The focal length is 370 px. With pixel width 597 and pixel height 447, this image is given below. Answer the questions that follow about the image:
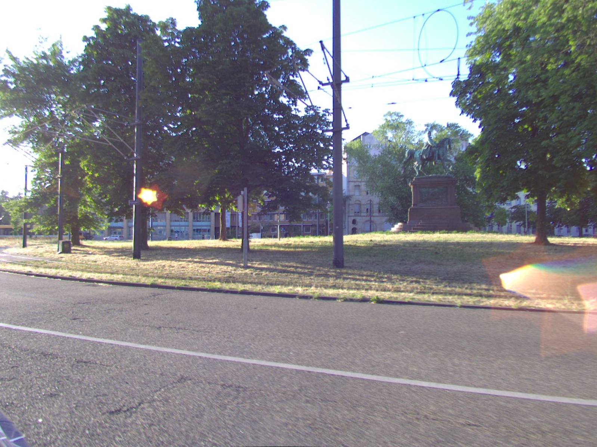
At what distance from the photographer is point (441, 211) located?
127 feet

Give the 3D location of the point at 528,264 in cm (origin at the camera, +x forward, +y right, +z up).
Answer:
(1374, 821, -142)

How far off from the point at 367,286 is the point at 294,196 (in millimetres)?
7331

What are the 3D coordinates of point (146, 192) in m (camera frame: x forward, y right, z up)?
(26.19, -10.88, 2.20)

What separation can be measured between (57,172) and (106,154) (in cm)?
828

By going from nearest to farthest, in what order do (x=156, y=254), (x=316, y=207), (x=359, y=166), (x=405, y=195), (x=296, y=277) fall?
(x=296, y=277), (x=316, y=207), (x=156, y=254), (x=405, y=195), (x=359, y=166)

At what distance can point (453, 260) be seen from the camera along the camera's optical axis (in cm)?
1546

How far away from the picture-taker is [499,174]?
21.5 m

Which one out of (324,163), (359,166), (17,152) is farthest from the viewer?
(359,166)

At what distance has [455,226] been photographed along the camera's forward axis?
37.5 metres

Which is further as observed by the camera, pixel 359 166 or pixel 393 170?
pixel 359 166

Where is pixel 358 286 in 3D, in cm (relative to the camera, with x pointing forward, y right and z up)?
(1069, 168, -174)

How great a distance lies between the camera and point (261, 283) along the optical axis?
1142 centimetres

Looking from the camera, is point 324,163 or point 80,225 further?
point 80,225

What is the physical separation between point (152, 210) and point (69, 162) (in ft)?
33.2

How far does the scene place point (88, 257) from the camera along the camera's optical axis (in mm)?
21380

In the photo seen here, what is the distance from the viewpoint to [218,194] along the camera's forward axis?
72.4 feet

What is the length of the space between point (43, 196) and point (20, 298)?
2476 centimetres

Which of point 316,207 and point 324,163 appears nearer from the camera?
point 324,163

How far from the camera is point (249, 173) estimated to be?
672 inches

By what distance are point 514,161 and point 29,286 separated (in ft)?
69.6

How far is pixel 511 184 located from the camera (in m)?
19.1

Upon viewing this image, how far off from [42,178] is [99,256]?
1069cm
